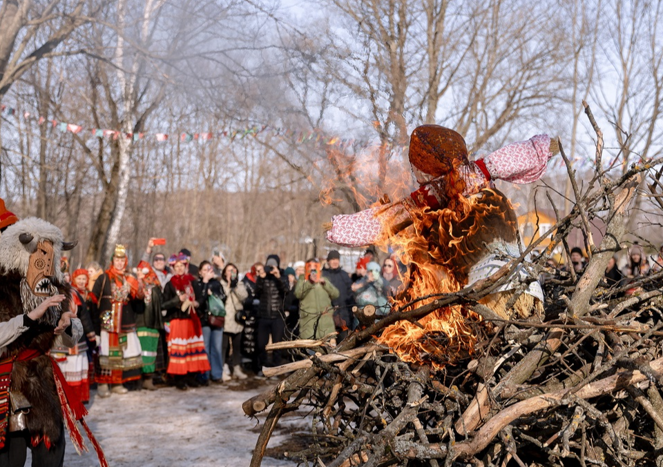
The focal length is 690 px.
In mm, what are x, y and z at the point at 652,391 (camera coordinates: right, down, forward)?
(1399, 688, 2982)

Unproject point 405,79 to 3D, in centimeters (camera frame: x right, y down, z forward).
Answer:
(115, -238, 1068)

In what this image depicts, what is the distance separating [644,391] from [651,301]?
2.16ft

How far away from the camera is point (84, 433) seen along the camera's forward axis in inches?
273

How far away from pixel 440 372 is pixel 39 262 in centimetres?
236

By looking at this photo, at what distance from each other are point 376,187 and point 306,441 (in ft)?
11.0

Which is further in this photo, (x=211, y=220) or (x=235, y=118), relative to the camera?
(x=211, y=220)

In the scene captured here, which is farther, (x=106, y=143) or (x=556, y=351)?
(x=106, y=143)

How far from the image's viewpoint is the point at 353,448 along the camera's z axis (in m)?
2.68

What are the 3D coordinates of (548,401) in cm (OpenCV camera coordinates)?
(88, 68, 277)

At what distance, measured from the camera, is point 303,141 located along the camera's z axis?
11.2 m

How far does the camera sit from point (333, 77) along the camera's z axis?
966 cm

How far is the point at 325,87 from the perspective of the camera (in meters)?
9.94

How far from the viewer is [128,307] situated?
8897mm

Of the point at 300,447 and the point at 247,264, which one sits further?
the point at 247,264

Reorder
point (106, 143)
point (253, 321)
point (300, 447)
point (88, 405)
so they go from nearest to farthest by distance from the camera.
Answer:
1. point (300, 447)
2. point (88, 405)
3. point (253, 321)
4. point (106, 143)

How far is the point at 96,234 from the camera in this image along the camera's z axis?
14.7 m

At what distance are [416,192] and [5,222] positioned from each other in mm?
2923

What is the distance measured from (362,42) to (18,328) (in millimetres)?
7564

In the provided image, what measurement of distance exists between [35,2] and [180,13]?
222 centimetres

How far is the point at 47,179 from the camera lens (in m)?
18.5

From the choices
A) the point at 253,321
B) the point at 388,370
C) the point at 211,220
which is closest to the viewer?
the point at 388,370

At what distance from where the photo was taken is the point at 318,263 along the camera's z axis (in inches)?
433
